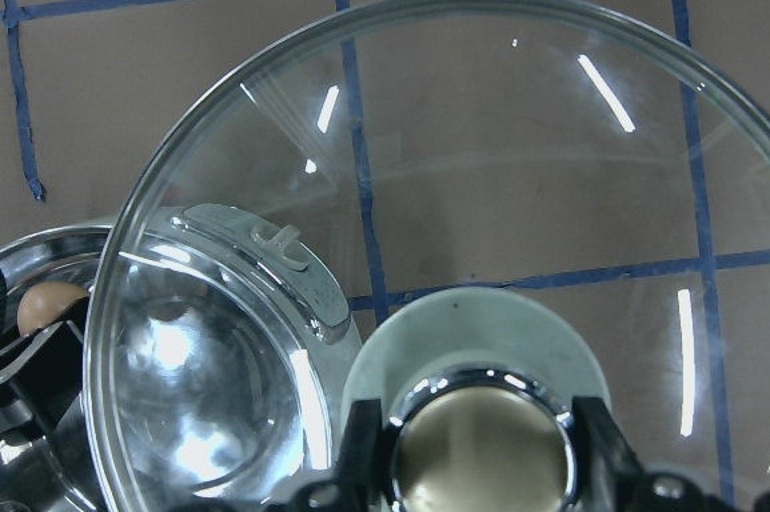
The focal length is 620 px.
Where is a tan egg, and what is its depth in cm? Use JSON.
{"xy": [48, 299], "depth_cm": 33.2}
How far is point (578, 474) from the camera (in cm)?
13.7
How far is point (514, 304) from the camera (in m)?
0.163
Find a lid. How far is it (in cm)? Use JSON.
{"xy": [526, 143], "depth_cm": 43.8}
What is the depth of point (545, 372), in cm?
15.5
